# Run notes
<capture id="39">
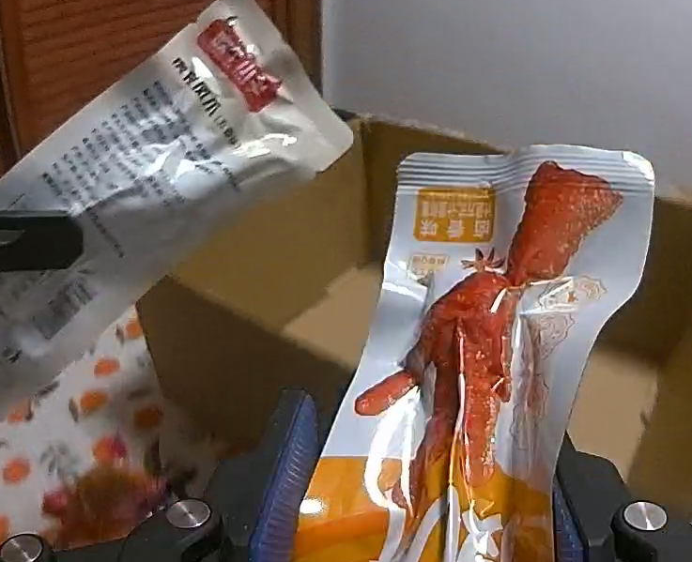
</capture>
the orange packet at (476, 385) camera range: 4.4 in
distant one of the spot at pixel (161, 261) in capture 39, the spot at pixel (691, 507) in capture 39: The spot at pixel (161, 261) in capture 39
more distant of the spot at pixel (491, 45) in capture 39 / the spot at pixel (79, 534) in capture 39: The spot at pixel (491, 45) in capture 39
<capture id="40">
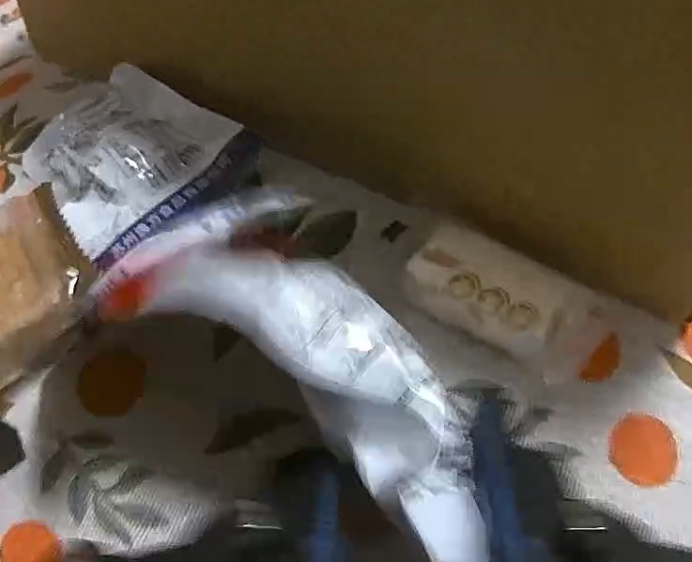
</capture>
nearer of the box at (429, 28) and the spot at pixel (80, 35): The box at (429, 28)
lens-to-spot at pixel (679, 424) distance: 4.9 in
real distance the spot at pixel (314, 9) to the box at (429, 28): 1.3 in
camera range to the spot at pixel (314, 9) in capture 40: 5.2 in
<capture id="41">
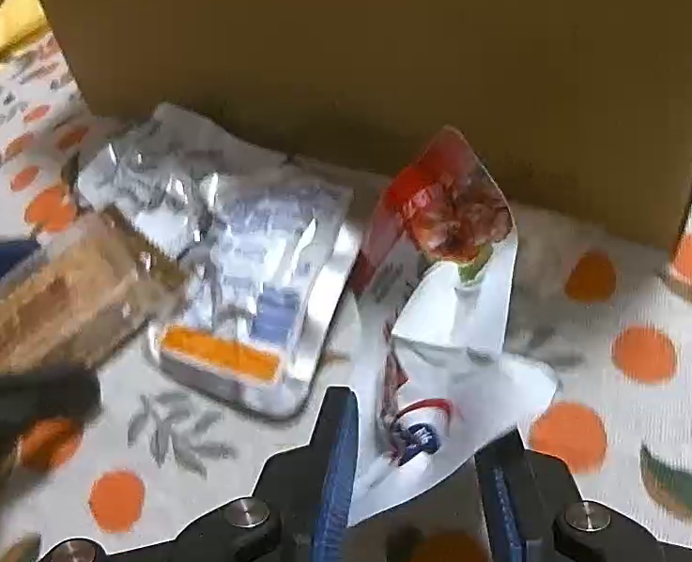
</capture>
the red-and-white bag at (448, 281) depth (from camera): 4.9 in
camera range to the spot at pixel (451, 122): 6.7 in
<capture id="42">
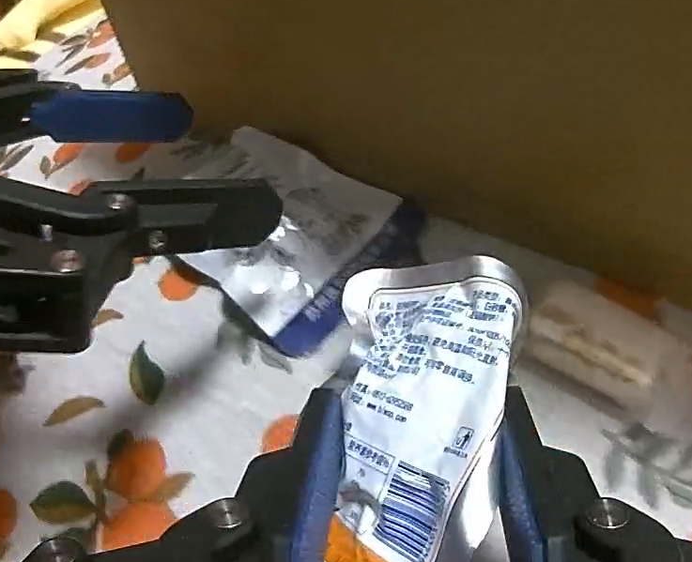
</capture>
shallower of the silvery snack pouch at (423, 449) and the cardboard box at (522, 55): The silvery snack pouch
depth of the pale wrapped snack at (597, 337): 5.5 in
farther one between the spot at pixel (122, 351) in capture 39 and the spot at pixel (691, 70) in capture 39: The spot at pixel (691, 70) in capture 39
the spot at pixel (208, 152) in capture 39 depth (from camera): 7.4 in
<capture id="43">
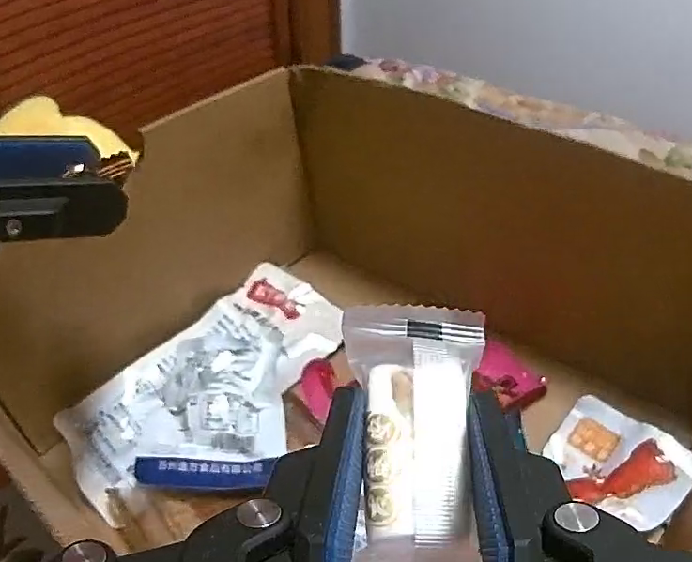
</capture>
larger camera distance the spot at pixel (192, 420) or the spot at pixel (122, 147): The spot at pixel (122, 147)
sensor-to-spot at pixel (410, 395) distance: 4.6 in
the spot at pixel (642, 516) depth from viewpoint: 7.9 in
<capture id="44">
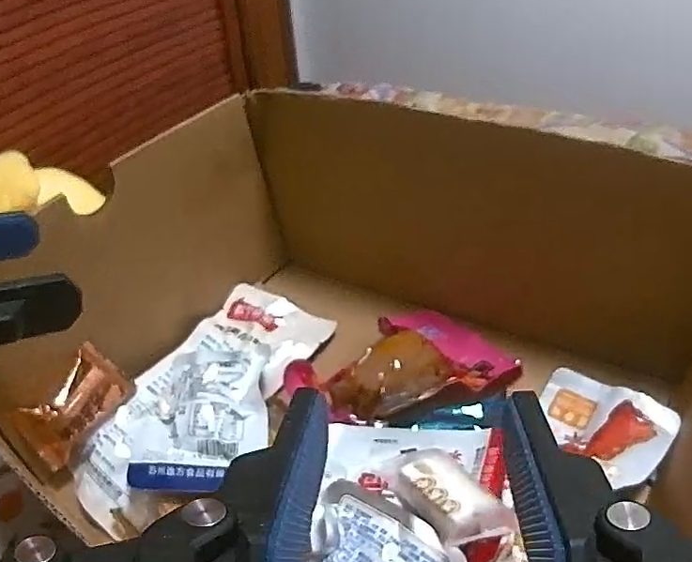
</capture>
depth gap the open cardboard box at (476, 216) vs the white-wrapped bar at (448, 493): 3.5 in
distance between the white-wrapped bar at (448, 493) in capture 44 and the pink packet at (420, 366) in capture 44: 3.1 in
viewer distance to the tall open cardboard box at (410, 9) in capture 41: 5.7 in
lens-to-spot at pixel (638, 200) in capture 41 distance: 6.0 in
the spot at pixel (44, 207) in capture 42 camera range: 4.3 in
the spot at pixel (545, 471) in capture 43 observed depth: 3.6 in
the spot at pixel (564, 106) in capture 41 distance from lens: 5.6 in
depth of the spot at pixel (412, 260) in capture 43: 12.8 in
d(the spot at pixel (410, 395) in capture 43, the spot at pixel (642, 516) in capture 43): 6.1 in
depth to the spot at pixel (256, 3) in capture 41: 6.7 in
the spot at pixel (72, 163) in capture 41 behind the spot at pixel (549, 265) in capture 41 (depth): 3.9 in
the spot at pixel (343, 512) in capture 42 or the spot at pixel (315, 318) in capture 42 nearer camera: The spot at pixel (343, 512) in capture 42
